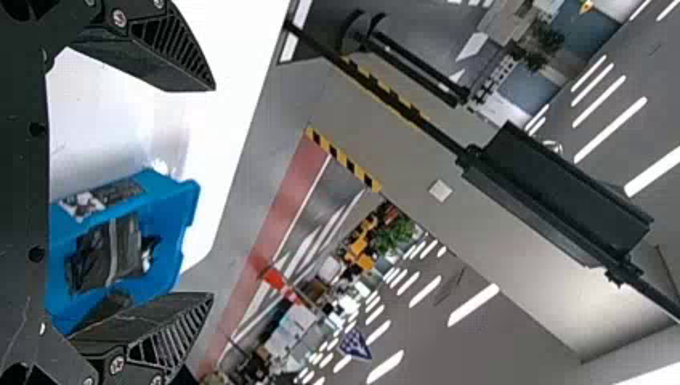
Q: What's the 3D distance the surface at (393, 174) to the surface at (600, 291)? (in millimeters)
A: 1540 millimeters
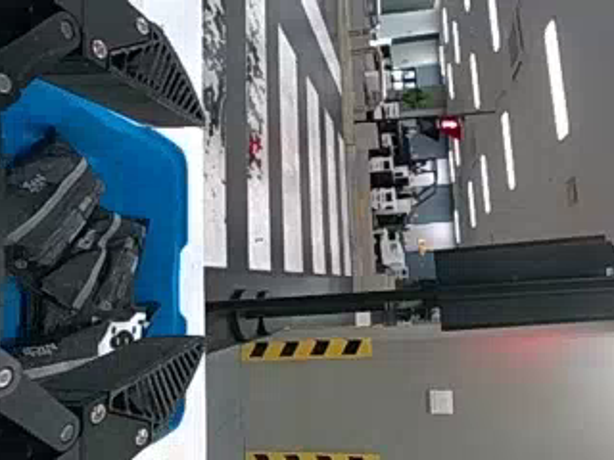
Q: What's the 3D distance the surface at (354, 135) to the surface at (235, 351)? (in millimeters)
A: 5399 millimeters
